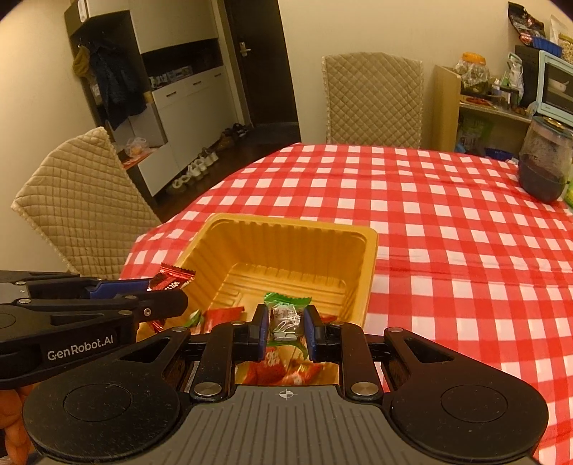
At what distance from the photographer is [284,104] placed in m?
2.818

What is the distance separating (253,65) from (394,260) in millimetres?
3155

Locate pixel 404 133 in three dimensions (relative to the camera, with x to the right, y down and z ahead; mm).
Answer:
(518, -493, 1014)

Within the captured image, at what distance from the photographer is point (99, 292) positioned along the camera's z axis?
0.150 metres

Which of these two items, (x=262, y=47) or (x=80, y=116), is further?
(x=262, y=47)

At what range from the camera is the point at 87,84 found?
137.0 cm

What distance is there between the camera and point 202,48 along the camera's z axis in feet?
7.184

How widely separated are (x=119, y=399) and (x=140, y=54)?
2.377 metres

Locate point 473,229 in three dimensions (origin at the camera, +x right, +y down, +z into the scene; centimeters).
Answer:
(29.5, -2.7, 34.4)

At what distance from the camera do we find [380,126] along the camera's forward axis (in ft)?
3.382

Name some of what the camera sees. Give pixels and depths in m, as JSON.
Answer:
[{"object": "green-and-silver wrapped candy", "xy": [287, 317], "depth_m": 0.131}, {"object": "table", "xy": [430, 200], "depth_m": 0.404}, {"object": "yellow plastic tray", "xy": [287, 229], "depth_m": 0.314}]

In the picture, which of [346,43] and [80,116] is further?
[80,116]

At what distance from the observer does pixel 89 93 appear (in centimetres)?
142.0

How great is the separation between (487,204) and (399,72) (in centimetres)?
81.2

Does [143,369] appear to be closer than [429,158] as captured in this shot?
Yes

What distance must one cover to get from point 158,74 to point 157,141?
0.660 m

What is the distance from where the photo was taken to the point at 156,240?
1.452 feet

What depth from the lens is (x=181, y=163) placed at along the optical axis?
223.9cm
